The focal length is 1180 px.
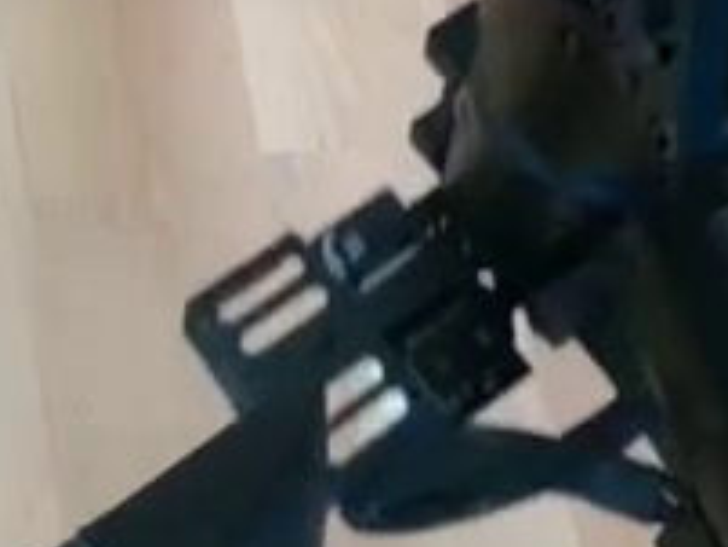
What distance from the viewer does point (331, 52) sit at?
0.506m

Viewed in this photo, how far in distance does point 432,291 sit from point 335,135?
24.0 cm

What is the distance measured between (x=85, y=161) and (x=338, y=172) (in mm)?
102

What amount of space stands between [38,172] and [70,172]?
0.012 metres

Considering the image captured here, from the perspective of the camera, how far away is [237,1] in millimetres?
507

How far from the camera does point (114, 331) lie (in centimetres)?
44.4

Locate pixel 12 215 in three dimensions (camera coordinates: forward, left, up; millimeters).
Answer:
(453, 134, 22)

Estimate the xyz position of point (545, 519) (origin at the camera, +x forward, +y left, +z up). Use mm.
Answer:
(448, -70, -95)

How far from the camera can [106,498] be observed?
1.382ft

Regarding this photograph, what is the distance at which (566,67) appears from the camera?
0.186 m

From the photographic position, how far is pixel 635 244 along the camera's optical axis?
16.8cm

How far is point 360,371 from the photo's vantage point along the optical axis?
0.828 ft

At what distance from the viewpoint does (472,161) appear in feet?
0.790

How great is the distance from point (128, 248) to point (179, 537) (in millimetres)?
389

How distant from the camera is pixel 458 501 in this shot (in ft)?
0.843

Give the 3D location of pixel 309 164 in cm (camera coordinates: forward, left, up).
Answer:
(48.4, 2.2, 4.5)
